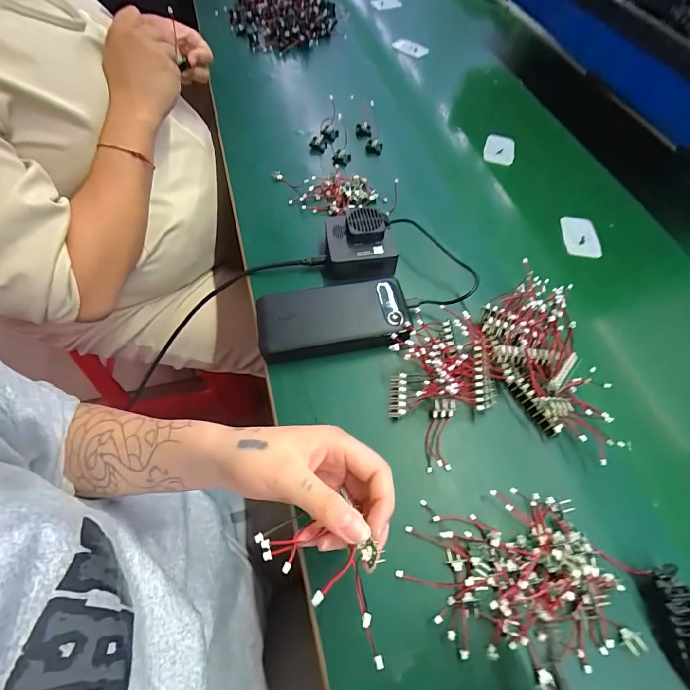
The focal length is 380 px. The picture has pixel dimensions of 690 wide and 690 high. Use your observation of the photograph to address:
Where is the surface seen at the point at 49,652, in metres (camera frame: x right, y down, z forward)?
(-0.150, 0.156, 0.191)

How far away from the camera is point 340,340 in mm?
374

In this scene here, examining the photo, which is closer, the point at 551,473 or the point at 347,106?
the point at 551,473

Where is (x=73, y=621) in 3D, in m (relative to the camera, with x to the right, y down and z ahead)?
(-0.147, 0.150, 0.204)

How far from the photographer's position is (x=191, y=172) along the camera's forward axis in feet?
1.81

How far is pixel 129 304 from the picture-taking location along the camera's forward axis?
55.9 cm

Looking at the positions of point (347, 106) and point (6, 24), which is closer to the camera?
point (6, 24)

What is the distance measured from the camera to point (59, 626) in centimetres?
19.7

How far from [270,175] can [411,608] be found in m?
0.51

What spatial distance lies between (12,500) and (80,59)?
0.47 meters

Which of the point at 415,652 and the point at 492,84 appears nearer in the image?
the point at 415,652

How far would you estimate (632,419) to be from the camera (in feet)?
2.35

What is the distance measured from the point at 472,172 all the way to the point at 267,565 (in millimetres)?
711

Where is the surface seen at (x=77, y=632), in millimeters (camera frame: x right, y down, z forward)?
(-146, 157, 205)

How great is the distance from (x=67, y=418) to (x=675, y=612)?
487mm

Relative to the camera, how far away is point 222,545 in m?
0.38

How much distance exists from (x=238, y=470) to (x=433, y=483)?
172 millimetres

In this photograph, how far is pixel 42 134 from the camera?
0.39m

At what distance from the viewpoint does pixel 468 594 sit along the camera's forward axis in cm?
28.3

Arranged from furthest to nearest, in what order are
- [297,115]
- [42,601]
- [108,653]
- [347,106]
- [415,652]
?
[297,115], [347,106], [415,652], [108,653], [42,601]

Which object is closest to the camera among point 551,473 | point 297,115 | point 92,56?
point 551,473

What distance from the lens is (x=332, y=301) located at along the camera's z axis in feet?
1.29

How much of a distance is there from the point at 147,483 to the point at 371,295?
262mm
